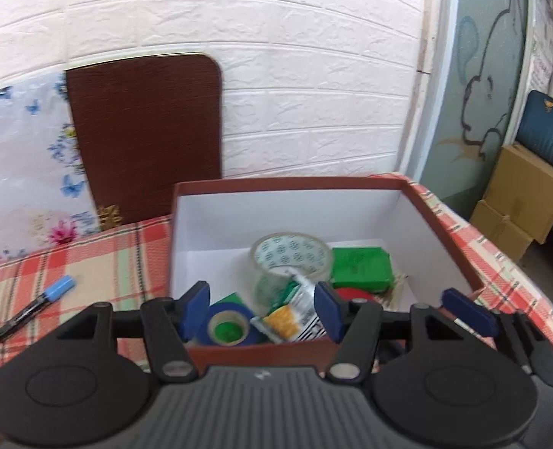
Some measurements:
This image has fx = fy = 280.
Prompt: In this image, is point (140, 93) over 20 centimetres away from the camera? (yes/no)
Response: Yes

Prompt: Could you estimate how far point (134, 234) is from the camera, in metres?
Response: 0.363 metres

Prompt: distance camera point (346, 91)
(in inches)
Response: 19.2 inches

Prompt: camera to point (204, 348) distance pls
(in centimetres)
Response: 15.8 centimetres

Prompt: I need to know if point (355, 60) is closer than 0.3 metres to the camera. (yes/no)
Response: No

